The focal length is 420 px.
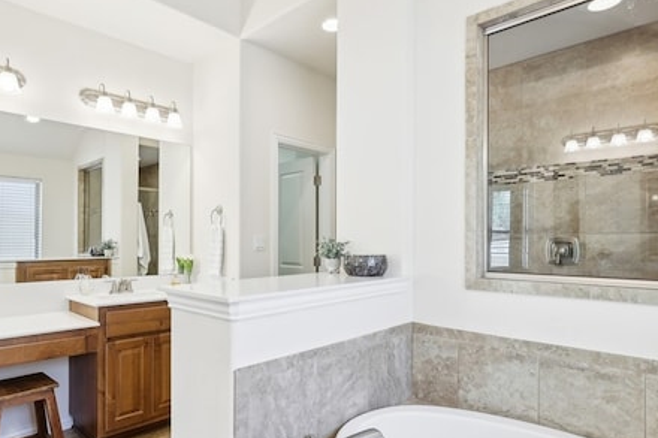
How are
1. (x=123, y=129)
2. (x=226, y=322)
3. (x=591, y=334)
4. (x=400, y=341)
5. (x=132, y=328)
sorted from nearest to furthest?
(x=226, y=322) < (x=591, y=334) < (x=400, y=341) < (x=132, y=328) < (x=123, y=129)

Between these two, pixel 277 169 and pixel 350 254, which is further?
pixel 277 169

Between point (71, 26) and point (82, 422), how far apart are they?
2672 mm

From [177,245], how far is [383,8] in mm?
2280

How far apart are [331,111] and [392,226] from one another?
2092 millimetres

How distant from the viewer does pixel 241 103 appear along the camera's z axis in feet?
10.2

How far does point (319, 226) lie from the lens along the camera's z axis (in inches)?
152

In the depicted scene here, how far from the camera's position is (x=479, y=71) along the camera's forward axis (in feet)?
6.75

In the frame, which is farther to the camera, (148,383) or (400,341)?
(148,383)

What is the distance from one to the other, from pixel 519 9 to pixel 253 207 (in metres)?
2.04

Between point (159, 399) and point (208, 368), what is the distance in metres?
1.60

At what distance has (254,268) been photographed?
3.21m

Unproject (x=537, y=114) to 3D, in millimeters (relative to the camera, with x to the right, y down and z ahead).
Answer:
(1005, -507, 2196)

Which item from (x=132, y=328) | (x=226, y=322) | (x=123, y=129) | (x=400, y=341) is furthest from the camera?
(x=123, y=129)

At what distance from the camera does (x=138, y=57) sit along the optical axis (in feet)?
10.4

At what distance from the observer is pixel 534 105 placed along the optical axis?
2.19 meters

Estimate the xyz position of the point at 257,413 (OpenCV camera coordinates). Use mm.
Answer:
(-248, 669, 1395)

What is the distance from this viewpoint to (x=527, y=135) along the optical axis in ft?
7.12

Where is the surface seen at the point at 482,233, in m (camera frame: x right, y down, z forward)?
(0.70, 0.07, 2.03)

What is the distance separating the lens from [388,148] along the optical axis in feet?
7.12

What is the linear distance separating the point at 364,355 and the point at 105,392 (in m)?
1.68

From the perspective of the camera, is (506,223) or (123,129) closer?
(506,223)

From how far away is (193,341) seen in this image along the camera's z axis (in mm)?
1463
